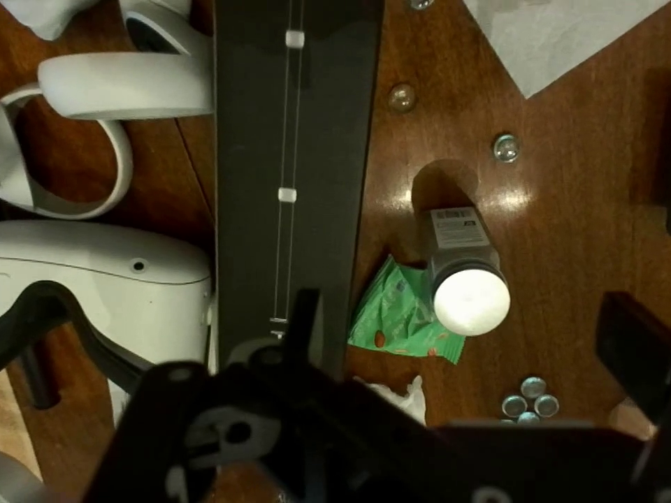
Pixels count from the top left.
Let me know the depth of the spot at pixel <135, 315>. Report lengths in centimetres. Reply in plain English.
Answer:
About 31.4 cm.
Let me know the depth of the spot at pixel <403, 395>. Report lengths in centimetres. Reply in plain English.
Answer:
About 43.2 cm.
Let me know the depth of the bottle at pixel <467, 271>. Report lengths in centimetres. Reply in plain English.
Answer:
About 27.1 cm.
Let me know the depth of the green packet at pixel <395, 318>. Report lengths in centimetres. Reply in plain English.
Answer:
About 37.6 cm.
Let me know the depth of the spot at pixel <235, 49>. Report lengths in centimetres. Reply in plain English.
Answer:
About 27.4 cm.
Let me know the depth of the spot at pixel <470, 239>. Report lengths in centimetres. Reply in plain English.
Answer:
About 30.4 cm.
